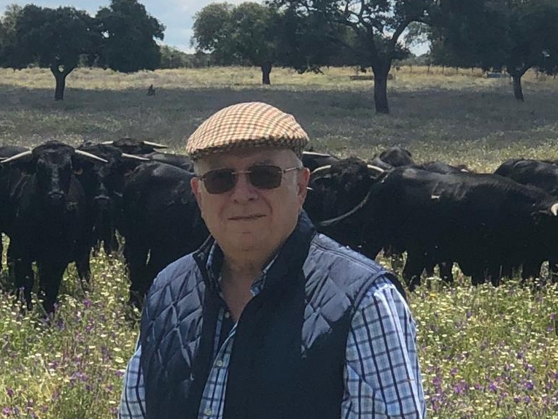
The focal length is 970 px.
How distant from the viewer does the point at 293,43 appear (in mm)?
49883

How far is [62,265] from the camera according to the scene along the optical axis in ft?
36.6

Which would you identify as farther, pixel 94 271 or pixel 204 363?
pixel 94 271

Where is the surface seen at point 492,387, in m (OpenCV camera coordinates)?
(1.46, 1.22, 6.69)

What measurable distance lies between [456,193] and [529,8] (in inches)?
1985

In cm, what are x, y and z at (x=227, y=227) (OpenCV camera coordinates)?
(-16, 5, 294)

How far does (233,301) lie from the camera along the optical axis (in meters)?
2.97

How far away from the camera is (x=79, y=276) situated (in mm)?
11822

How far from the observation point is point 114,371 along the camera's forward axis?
22.9 feet

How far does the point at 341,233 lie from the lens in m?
12.9

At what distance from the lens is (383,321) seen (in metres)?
2.65

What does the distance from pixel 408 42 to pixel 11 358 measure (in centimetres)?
4944

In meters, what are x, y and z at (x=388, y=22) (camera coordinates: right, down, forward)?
(5.76, -9.87, 51.62)

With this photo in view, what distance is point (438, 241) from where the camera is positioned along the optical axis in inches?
519

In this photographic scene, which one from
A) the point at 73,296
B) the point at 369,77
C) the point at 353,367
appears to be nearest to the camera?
the point at 353,367

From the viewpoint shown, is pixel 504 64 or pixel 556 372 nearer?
pixel 556 372

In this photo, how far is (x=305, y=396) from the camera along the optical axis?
2.68 meters

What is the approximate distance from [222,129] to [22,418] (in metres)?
3.96

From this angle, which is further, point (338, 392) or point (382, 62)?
point (382, 62)

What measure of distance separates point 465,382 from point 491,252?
6.10 metres

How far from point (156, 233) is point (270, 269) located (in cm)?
895

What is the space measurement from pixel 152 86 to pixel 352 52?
46.8 feet

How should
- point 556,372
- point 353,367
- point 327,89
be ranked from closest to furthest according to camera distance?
point 353,367, point 556,372, point 327,89
